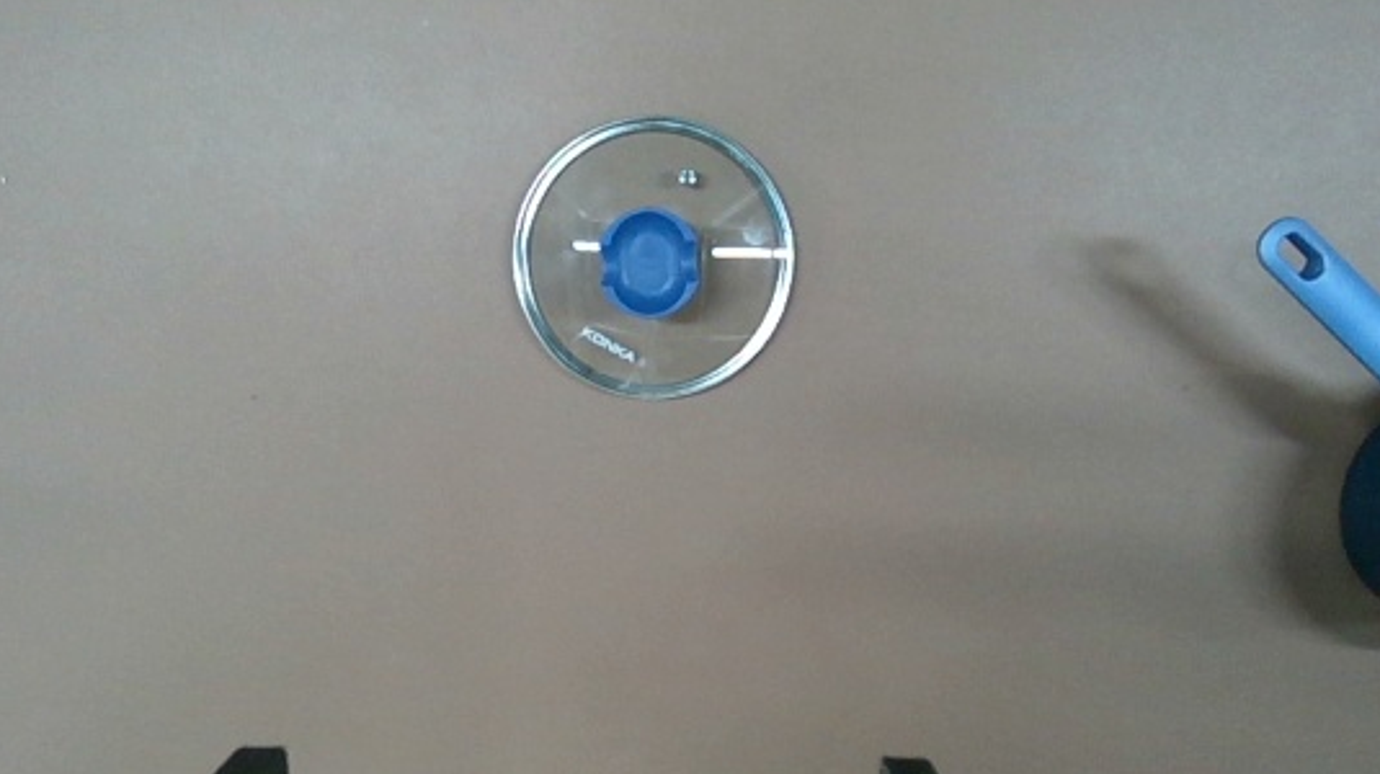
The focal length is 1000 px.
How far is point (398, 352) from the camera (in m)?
0.639
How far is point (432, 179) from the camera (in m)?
0.618
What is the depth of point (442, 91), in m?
0.608
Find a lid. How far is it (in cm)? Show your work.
Location: (653, 238)
Endpoints: (514, 258), (793, 258)
Size in pixels = 793 - 514 = 279 px
True size ≈ 17.3 cm
Distance from the camera = focal length × true size / size in pixels = 1000 × 17.3 / 279 = 62.0 cm
